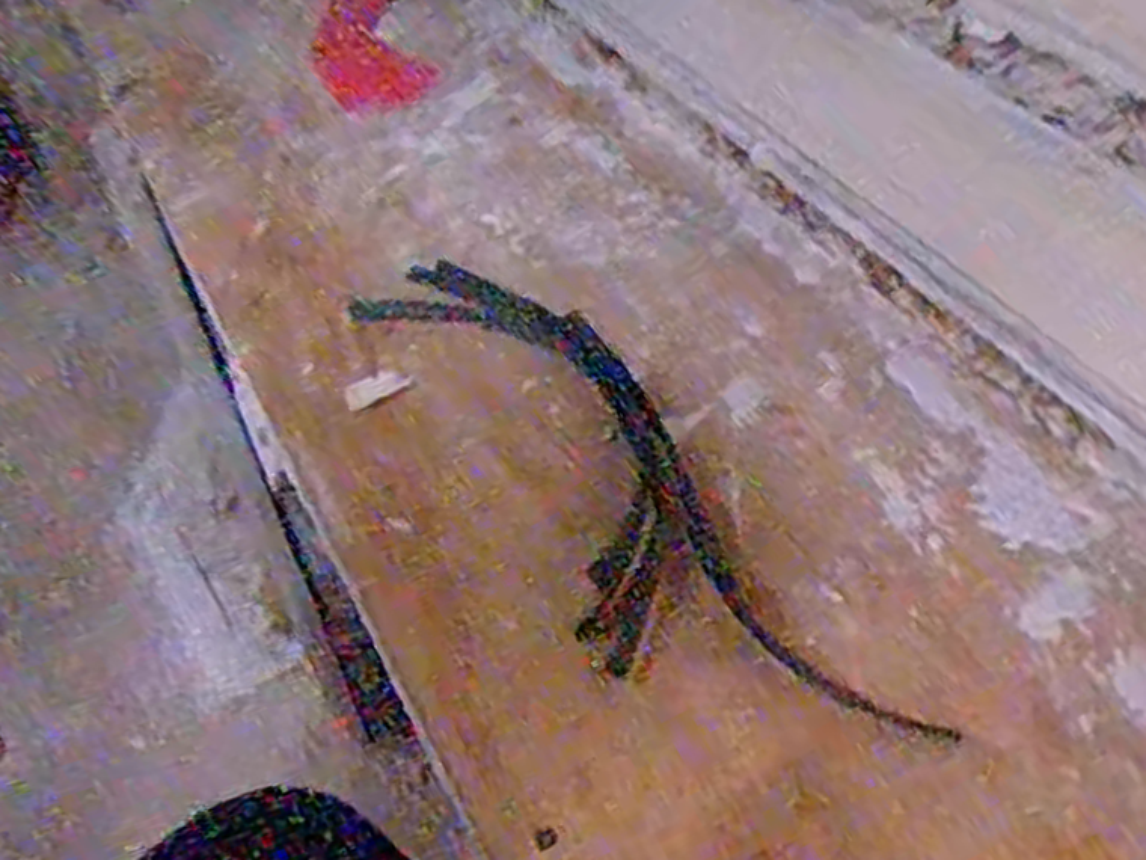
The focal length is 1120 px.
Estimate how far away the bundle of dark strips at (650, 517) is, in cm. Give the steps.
Endpoints: (351, 301), (960, 740)
Real span ≈ 33.3 cm
Apparent span = sqrt((960 - 351)^2 + (740 - 301)^2) = 751 px
Depth = focal length * real span / apparent span = 1120 * 33.3 / 751 = 49.7 cm
